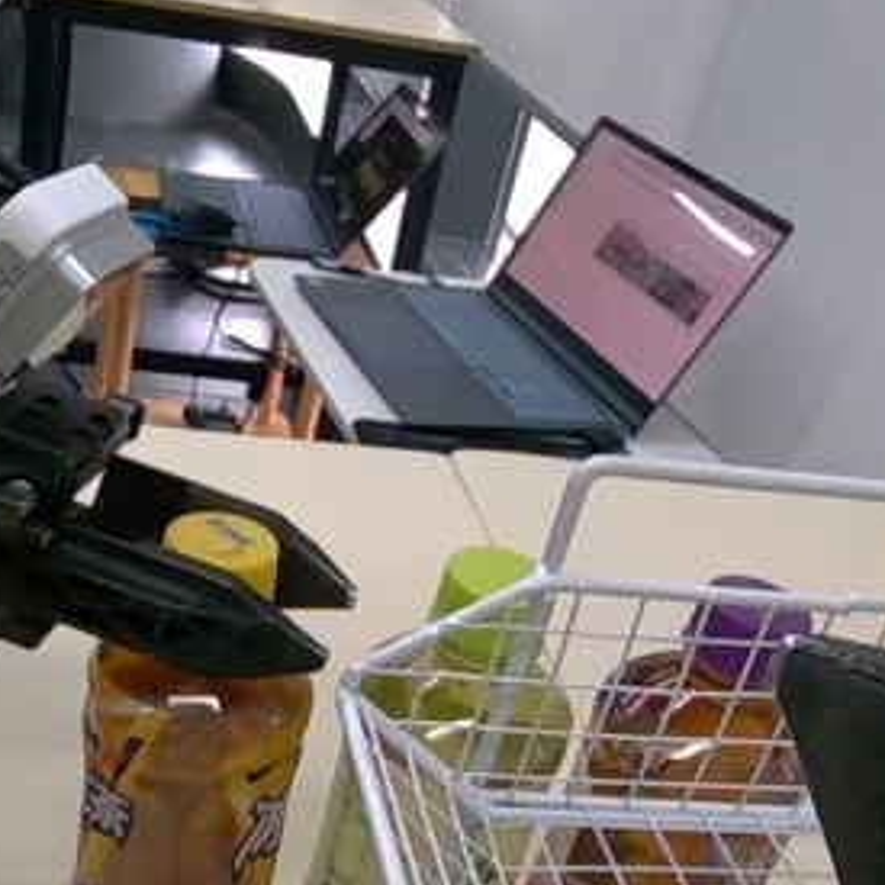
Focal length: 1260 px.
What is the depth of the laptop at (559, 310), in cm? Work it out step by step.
Real size ≈ 35.7 cm
Edges: (388, 399), (760, 207)
Size in the image = √((760 - 388)² + (399 - 207)²) = 419 px
Depth = focal length × real size / size in the image = 1260 × 35.7 / 419 = 107.4 cm
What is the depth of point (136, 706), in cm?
32.0
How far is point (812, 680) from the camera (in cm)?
10.0
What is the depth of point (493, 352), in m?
1.190
